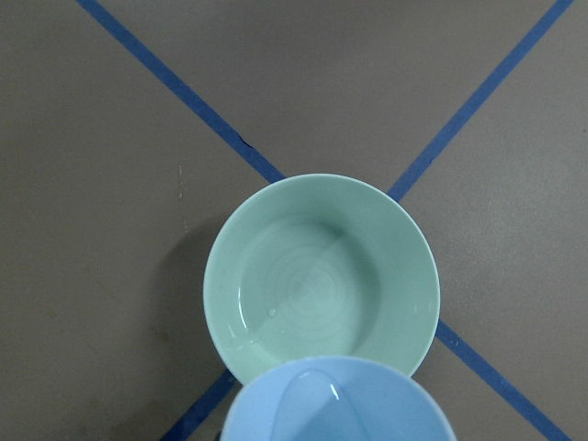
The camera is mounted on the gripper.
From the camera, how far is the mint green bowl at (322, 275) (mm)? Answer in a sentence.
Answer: The camera depth at the mint green bowl at (322, 275) is 254 millimetres.
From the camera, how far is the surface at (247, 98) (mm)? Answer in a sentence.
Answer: The camera depth at the surface at (247, 98) is 281 millimetres.
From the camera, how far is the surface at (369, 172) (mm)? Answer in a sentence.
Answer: The camera depth at the surface at (369, 172) is 278 millimetres.
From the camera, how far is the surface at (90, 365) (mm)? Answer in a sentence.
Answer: The camera depth at the surface at (90, 365) is 233 millimetres.
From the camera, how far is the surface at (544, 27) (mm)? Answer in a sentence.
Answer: The camera depth at the surface at (544, 27) is 322 millimetres.
